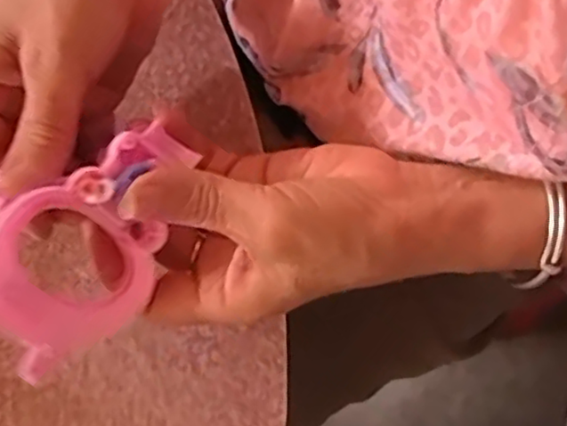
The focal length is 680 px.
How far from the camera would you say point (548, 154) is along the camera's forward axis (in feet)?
0.82

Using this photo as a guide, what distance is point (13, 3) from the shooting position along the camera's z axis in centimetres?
25.7

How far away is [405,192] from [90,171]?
12.1 cm

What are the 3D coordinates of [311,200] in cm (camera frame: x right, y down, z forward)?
(1.0, -0.5, 24.6)

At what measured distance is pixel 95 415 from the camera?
31.4 centimetres

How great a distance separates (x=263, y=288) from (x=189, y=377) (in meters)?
0.08

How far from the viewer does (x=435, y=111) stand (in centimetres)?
29.1

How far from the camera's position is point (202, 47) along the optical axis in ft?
1.18

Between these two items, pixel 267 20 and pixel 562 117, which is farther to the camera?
pixel 267 20

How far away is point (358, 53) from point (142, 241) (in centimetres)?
12.6

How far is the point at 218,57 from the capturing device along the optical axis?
1.169 ft

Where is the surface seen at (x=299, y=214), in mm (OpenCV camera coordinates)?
(6, 0, 243)

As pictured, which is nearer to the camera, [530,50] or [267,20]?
[530,50]

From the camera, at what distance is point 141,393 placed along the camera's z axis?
1.035 feet

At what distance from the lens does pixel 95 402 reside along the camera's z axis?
1.036ft

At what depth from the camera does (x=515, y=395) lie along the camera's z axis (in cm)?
104.7

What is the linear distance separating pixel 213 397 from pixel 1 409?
97 millimetres

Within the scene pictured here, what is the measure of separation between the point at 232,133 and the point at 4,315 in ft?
0.48

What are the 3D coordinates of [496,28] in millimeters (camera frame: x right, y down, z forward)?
(72, -62, 225)

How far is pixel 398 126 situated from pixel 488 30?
8.1 centimetres
